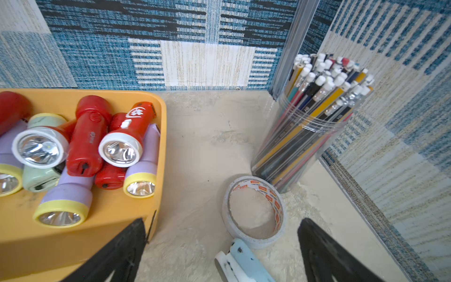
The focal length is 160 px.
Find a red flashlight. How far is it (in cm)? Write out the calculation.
Pixel: (94, 111)
Edge pixels: (82, 176), (97, 96)
Span in the image = sqrt((97 - 82)^2 + (176 - 96)^2) = 81 px
Physical span: about 12.2 cm
Depth = focal length * physical span / span in the image = 160 * 12.2 / 81 = 24.1 cm
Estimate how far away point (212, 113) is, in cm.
39.4
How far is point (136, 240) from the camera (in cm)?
8.7
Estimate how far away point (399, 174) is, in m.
0.265
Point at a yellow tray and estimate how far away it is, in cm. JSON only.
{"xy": [41, 253], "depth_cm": 17.9}
